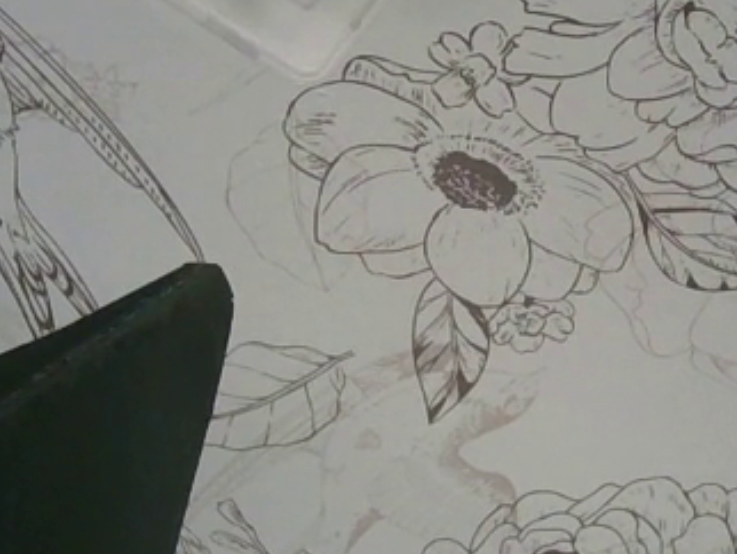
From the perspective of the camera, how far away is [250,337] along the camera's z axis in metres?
0.26

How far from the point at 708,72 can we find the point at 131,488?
0.550ft

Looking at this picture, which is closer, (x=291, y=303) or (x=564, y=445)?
(x=291, y=303)

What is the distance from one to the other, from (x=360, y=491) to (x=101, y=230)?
0.12 meters

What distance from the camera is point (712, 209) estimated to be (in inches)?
9.34

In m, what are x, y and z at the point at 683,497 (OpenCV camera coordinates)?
(0.107, 0.075, 0.302)

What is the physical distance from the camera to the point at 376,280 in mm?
249

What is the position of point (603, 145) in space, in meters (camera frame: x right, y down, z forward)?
(0.061, -0.034, 0.226)

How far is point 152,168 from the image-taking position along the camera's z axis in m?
0.23

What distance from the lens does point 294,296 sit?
0.25 m

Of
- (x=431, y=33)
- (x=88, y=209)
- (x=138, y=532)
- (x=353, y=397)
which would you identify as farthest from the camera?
(x=353, y=397)

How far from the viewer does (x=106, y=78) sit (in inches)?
8.48

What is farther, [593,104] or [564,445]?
[564,445]

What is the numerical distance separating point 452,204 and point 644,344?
7.7 centimetres

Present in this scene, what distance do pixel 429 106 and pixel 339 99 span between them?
22mm

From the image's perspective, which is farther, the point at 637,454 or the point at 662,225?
the point at 637,454

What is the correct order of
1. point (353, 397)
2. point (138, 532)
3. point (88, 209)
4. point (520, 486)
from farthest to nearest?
point (520, 486) → point (353, 397) → point (88, 209) → point (138, 532)

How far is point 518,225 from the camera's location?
0.785ft

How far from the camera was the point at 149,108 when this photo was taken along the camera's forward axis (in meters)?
0.22

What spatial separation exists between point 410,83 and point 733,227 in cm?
10.1

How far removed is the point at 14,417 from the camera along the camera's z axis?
0.09 meters

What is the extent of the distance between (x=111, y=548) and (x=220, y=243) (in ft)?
0.44

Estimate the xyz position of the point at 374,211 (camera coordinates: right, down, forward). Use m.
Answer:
(0.002, -0.017, 0.236)
